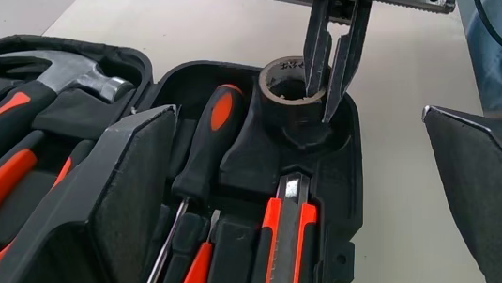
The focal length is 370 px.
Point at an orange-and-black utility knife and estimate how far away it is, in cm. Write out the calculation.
Position in the image: (285, 258)
Edges: (260, 238), (314, 249)
Span in the image = sqrt((314 - 260)^2 + (249 - 238)^2) = 55 px
Physical span: about 2.9 cm
Distance = focal length * physical span / span in the image = 370 * 2.9 / 55 = 19.5 cm
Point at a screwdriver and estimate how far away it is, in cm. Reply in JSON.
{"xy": [219, 126], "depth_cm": 23.8}
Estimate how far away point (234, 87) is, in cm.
26.4
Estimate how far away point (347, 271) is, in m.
0.180
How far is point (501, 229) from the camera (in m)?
0.070
